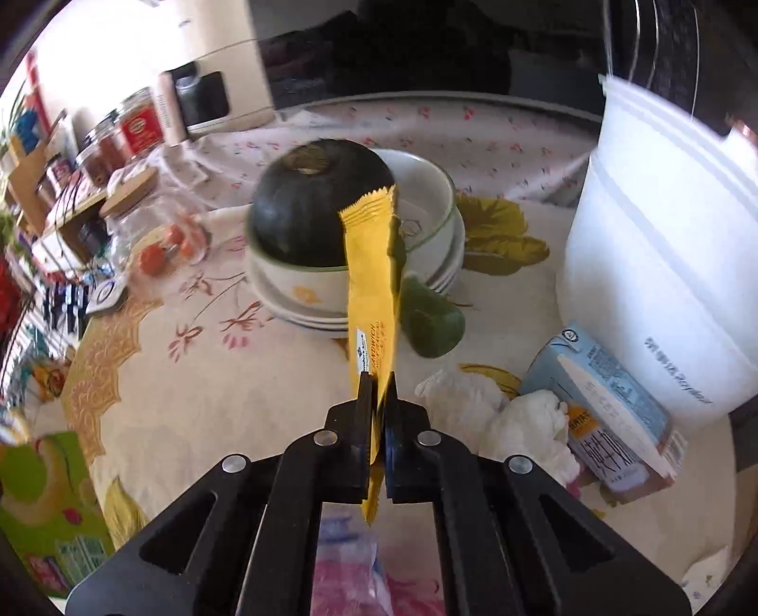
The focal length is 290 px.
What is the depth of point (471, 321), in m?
0.209
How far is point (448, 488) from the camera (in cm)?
5.8
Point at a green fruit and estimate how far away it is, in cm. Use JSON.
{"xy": [434, 322], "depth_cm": 13.4}
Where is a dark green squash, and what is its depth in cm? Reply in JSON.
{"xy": [308, 203], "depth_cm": 15.8}
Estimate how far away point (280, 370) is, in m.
0.203
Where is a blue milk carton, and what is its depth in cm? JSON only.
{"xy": [611, 407], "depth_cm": 10.8}
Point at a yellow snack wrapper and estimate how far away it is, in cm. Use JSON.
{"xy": [372, 294], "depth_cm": 10.7}
